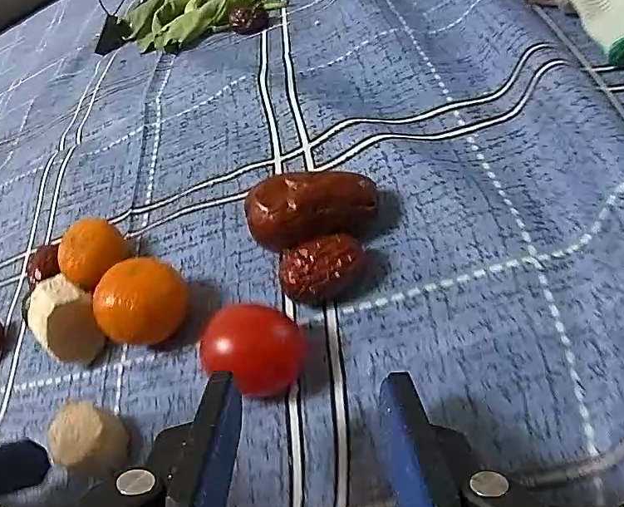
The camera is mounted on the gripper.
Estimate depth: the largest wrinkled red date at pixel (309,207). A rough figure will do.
17 cm
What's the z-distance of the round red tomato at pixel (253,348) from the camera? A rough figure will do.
15 cm
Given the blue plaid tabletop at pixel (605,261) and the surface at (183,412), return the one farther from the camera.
The surface at (183,412)
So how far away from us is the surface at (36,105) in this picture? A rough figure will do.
40 cm
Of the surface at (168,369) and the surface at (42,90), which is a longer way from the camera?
The surface at (42,90)
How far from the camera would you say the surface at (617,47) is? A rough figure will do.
19 cm
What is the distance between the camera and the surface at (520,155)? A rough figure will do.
19 cm
